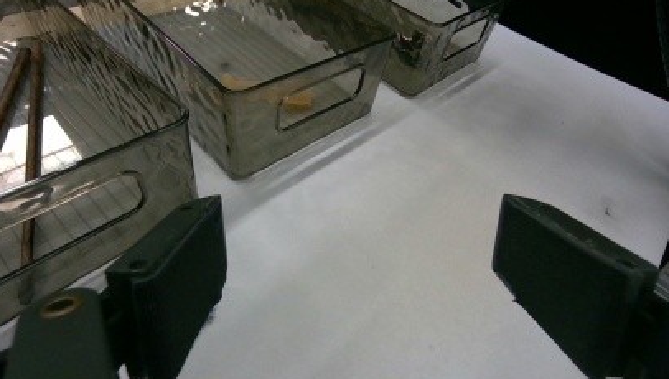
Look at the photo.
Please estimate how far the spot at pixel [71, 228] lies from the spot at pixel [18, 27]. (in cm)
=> 23.3 cm.
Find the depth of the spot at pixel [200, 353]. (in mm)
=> 180 mm.
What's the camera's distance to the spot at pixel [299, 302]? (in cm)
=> 20.6 cm.
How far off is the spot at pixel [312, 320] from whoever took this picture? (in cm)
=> 20.0 cm.
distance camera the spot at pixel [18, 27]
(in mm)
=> 313 mm.
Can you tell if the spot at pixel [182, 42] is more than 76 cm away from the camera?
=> No.
